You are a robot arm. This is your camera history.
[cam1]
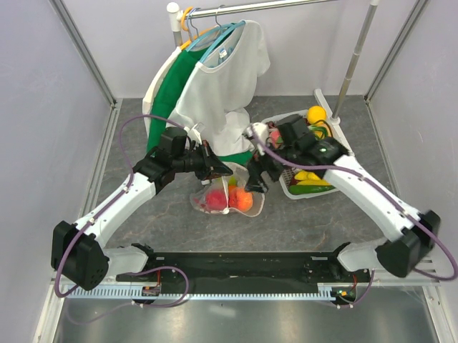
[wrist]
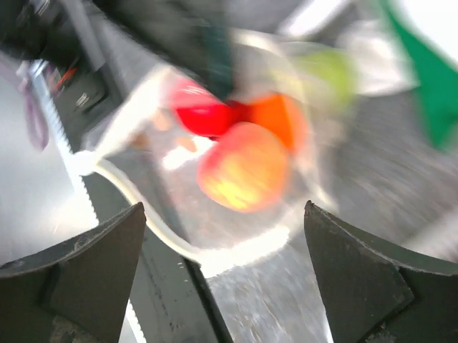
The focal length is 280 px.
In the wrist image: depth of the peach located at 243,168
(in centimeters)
23.3 cm
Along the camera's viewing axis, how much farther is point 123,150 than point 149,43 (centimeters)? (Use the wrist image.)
30.0 cm
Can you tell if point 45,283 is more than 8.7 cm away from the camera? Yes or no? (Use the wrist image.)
No
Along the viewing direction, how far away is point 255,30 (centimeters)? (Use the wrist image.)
36.8 cm
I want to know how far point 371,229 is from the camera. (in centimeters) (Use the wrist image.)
33.3 cm
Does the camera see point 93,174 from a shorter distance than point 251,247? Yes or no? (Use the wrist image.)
No
